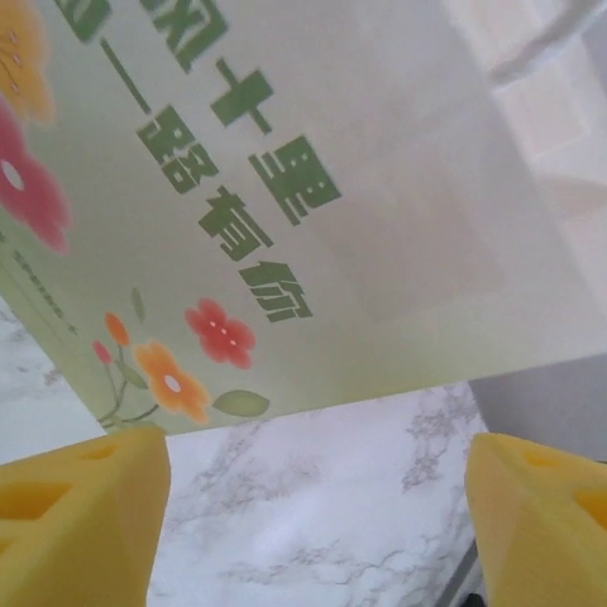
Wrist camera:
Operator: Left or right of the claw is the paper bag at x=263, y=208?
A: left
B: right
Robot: A
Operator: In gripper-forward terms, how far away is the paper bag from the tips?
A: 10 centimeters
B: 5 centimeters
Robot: B
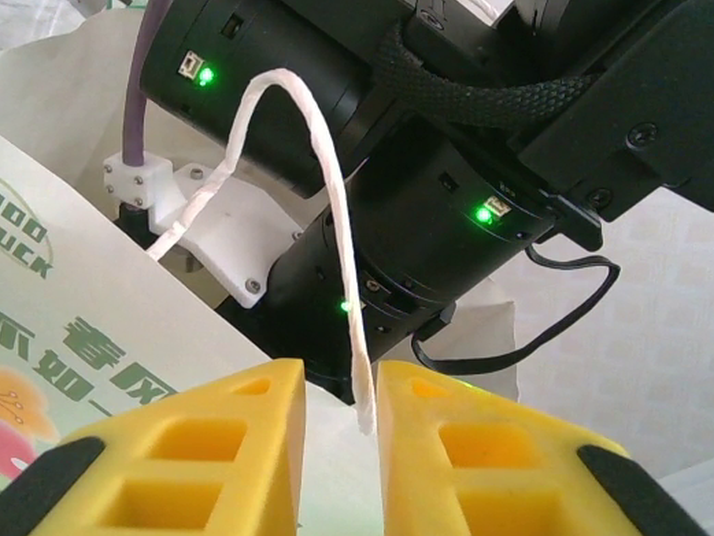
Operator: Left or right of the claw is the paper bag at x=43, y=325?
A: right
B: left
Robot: B
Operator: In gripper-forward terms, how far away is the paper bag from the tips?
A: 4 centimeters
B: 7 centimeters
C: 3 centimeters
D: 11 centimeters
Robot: B
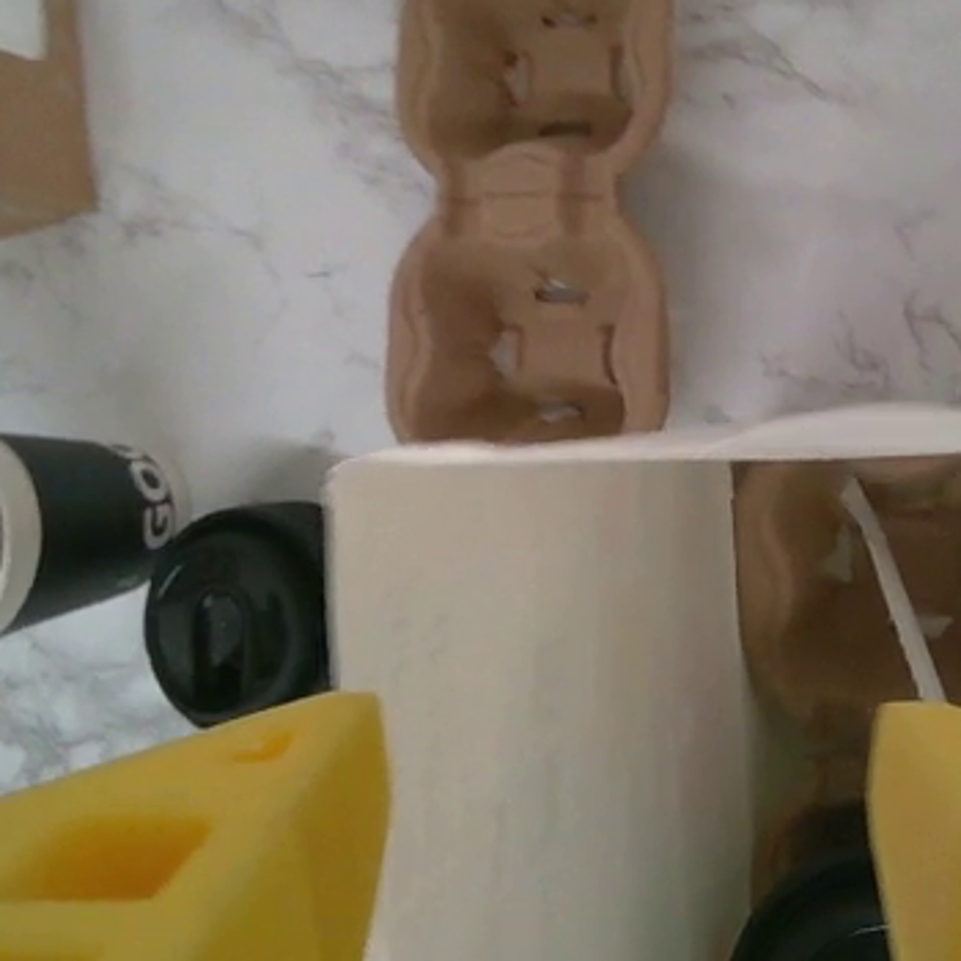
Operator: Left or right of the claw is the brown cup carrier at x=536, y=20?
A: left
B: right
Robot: A
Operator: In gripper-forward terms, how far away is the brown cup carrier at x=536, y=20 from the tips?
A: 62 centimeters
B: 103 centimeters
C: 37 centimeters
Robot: C
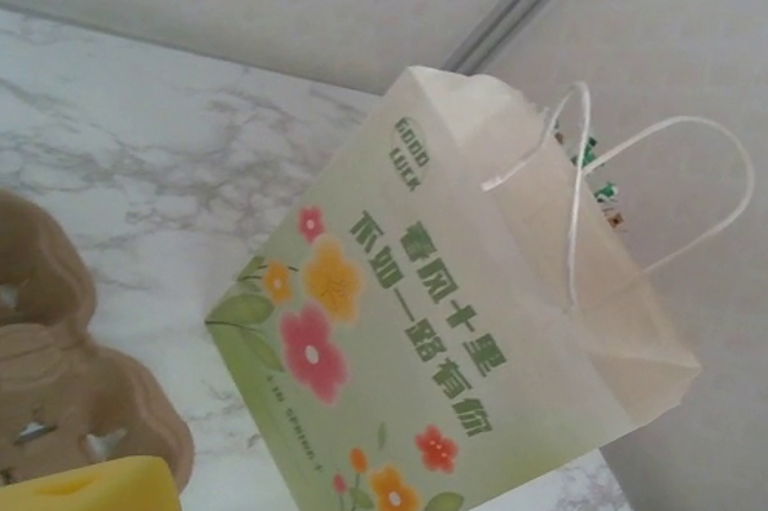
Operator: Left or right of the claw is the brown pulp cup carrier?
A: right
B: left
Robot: B
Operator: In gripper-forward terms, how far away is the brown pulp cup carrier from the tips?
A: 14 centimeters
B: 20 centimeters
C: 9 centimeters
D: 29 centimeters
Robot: B
